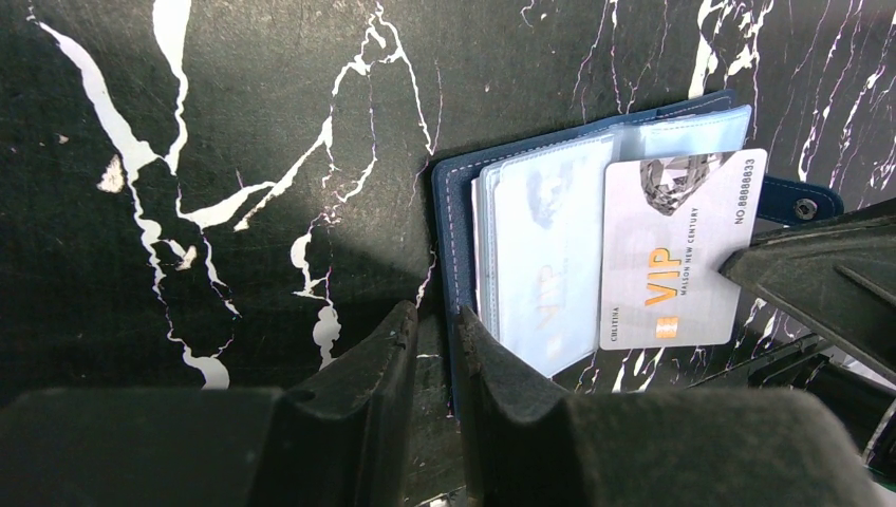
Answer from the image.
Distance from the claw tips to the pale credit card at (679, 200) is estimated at 10.0 centimeters.
